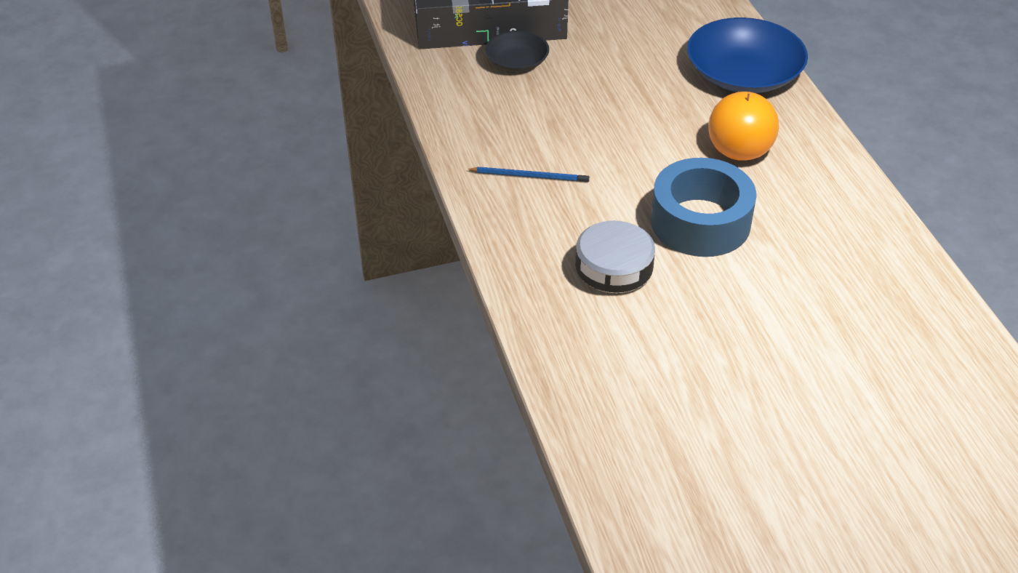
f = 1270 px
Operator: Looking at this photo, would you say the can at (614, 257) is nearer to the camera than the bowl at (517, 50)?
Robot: Yes
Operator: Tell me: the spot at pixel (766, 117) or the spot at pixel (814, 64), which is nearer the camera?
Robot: The spot at pixel (766, 117)
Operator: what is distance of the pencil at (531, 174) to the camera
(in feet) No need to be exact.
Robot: About 5 feet
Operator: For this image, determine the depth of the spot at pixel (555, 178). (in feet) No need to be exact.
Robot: About 5 feet
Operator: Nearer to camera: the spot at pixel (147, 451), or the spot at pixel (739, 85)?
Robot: The spot at pixel (739, 85)
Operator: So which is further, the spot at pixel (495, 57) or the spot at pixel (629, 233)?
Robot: The spot at pixel (495, 57)
